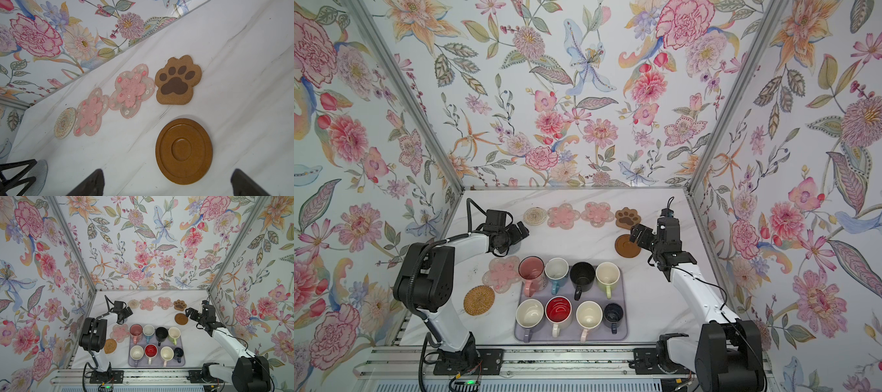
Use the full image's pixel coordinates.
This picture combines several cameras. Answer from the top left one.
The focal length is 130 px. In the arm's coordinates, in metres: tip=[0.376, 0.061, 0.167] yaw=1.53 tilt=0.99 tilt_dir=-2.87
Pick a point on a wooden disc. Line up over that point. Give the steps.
Wooden disc: pixel (184, 151)
Where the gripper would land: (202, 172)
Gap right in the image ≈ -0.030 m
Gap up in the image ≈ 0.033 m
Image right, in the arm's axes = (cos(yaw), sin(yaw)) = (cos(1.53), sin(1.53)) = (0.041, 0.999)
Image up, in the arm's axes = (-sin(yaw), cos(yaw)) = (-0.999, 0.041)
Move = gap right × image right + gap up × image up = -0.030 × (0.041, 0.999) + 0.033 × (-0.999, 0.041) = (-0.034, -0.029) m
Goal = tip + move = (0.376, 0.061) + (-0.034, -0.029) = (0.342, 0.032) m
Distance to move = √((-0.034)² + (-0.029)²) = 0.045 m
Lined up before moving (within 0.02 m)? 0.045 ≥ 0.02, so no
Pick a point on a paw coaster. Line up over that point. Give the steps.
Paw coaster: pixel (177, 80)
Where the gripper would land: (202, 172)
Gap right in the image ≈ -0.034 m
Gap up in the image ≈ 0.182 m
Image right, in the arm's axes = (cos(yaw), sin(yaw)) = (cos(1.53), sin(1.53)) = (0.041, 0.999)
Image up, in the arm's axes = (-sin(yaw), cos(yaw)) = (-0.999, 0.041)
Move = gap right × image right + gap up × image up = -0.034 × (0.041, 0.999) + 0.182 × (-0.999, 0.041) = (-0.183, -0.027) m
Goal = tip + move = (0.376, 0.061) + (-0.183, -0.027) = (0.193, 0.034) m
Distance to move = √((-0.183)² + (-0.027)²) = 0.185 m
Lined up before moving (within 0.02 m)? 0.185 ≥ 0.02, so no
